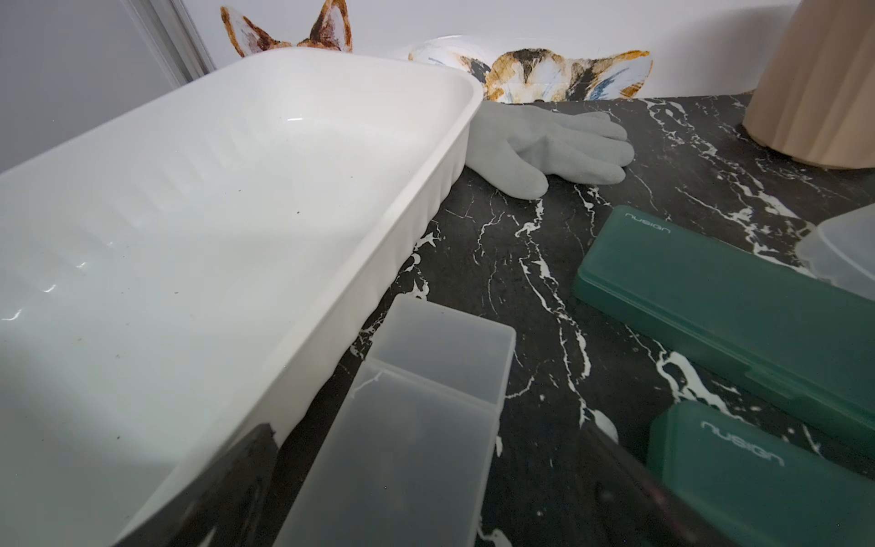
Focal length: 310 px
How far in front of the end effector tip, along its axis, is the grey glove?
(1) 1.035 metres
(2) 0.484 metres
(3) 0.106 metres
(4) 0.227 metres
(4)
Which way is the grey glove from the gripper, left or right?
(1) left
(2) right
(2)
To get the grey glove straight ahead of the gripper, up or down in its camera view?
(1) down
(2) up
(2)
